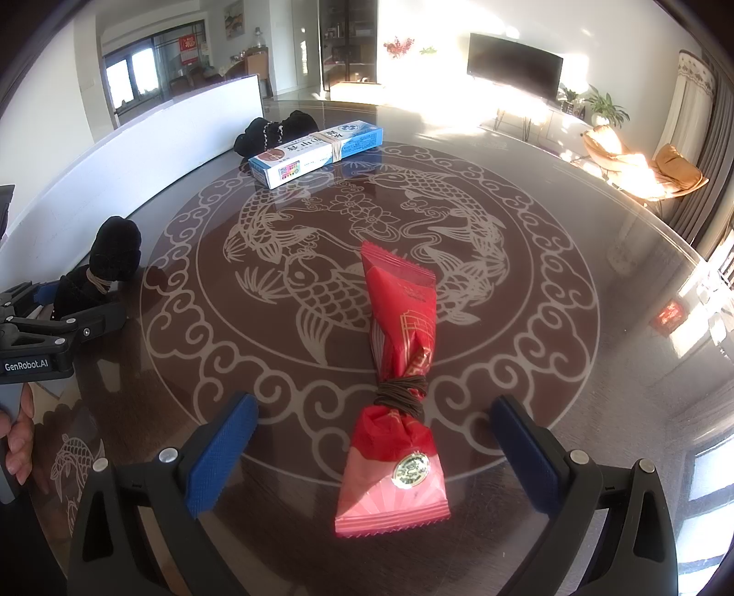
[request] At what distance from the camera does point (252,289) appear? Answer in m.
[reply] About 0.156 m
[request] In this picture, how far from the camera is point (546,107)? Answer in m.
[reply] About 1.612 m
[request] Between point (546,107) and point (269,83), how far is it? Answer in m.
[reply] About 3.833 m
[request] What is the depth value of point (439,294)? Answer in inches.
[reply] About 6.1 in
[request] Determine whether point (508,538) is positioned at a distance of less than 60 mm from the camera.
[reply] No
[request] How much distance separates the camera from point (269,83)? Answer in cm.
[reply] About 303.6 cm
